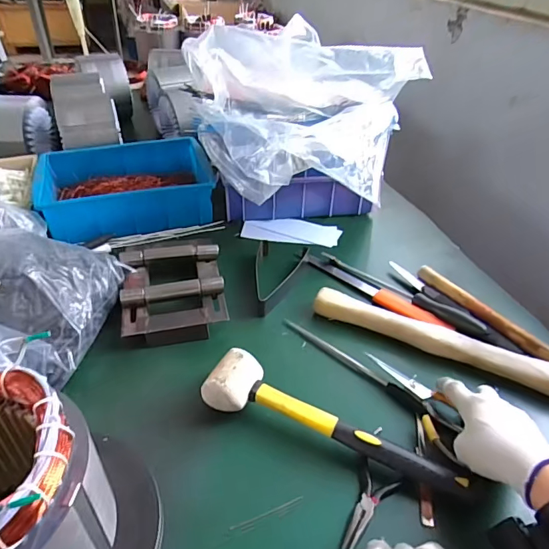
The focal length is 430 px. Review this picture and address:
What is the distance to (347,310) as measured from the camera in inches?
22.97

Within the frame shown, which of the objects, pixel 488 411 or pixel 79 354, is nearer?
pixel 488 411

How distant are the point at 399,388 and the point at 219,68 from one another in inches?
18.30

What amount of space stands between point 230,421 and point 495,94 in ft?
3.52

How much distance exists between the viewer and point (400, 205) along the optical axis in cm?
84.2

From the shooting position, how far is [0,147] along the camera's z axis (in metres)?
0.86

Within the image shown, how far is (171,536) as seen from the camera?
0.38m

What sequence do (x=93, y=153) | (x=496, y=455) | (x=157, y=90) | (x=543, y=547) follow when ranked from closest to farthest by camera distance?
(x=543, y=547)
(x=496, y=455)
(x=93, y=153)
(x=157, y=90)

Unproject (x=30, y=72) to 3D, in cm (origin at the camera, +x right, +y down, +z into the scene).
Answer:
(-77.8, -64.2, 138.4)

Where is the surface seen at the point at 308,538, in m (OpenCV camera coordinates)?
(0.030, 0.235, 0.384)

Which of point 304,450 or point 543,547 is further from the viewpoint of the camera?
point 304,450

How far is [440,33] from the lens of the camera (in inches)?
47.40

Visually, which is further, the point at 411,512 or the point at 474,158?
the point at 474,158

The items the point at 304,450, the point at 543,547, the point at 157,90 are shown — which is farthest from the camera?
the point at 157,90

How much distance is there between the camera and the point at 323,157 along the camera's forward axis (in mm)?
652

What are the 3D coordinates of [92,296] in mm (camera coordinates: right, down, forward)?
(-233, 28, 553)

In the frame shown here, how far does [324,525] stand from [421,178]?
1.25 metres

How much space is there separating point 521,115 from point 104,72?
1.03 meters

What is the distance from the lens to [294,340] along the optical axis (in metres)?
0.57

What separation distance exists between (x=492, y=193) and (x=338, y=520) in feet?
3.48

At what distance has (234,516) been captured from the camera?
40.2 centimetres

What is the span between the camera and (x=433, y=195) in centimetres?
141.3

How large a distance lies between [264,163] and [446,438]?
405 mm
